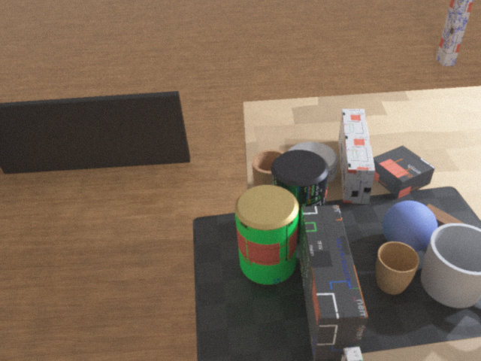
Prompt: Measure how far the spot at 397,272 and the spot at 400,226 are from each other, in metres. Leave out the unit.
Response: 0.071

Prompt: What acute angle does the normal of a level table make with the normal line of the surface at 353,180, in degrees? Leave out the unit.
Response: 90

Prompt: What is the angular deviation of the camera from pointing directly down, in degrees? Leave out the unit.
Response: 50

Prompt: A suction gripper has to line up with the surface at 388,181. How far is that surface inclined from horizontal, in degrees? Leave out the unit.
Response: 90

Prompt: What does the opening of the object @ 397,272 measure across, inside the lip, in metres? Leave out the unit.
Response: 0.043

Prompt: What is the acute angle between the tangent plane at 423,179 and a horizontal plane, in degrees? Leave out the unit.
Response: 90

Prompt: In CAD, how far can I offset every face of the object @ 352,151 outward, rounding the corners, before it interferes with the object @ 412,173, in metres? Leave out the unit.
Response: 0.006

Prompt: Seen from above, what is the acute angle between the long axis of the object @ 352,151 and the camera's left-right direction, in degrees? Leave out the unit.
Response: 82

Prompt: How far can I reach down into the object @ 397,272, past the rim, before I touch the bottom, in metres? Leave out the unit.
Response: 0.048

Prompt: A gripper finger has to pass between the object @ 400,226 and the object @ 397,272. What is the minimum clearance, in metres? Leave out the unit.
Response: 0.016

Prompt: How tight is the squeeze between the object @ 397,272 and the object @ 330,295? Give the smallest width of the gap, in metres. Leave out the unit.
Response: 0.043

